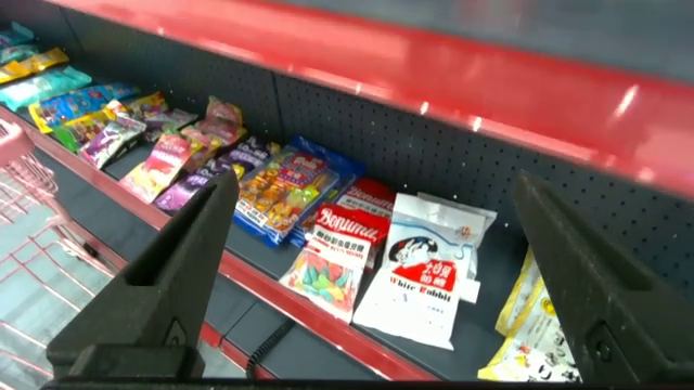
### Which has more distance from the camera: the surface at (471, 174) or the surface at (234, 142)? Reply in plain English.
The surface at (234, 142) is more distant.

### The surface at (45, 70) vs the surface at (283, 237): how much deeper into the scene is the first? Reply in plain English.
53.0 cm behind.

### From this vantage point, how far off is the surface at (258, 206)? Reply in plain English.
Roughly 62.7 cm from the viewpoint.

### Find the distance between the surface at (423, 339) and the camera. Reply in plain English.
Maybe 48.3 cm.

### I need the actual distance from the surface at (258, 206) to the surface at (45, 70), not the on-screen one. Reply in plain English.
Roughly 102.7 cm in a straight line.

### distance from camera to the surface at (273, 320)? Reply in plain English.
The camera is 88.4 cm from the surface at (273, 320).

